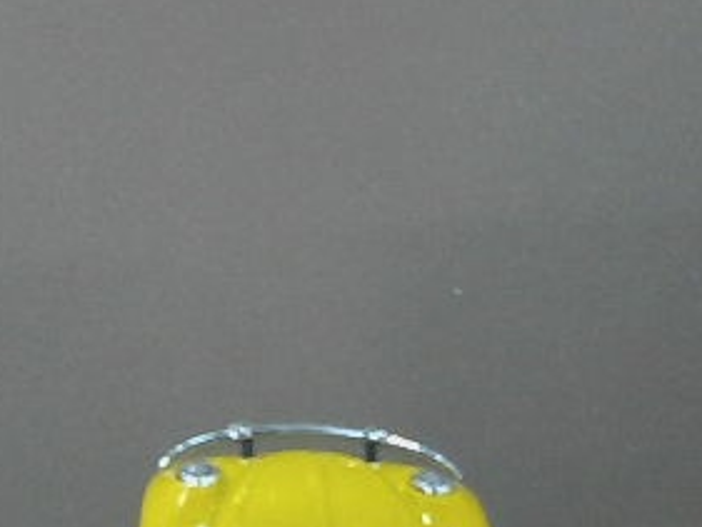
Input: Depth reading at the surface at (x=605, y=270)?
(A) 89.8 cm
(B) 47.2 cm
(C) 24.8 cm
(D) 170.8 cm
Output: C
Input: nearer the camera? the surface at (x=360, y=13) or the surface at (x=550, y=435)
(A) the surface at (x=360, y=13)
(B) the surface at (x=550, y=435)
Output: B
Input: Checking: how far is the surface at (x=655, y=3) from my camera right now?
(A) 50.6 cm
(B) 28.0 cm
Output: B
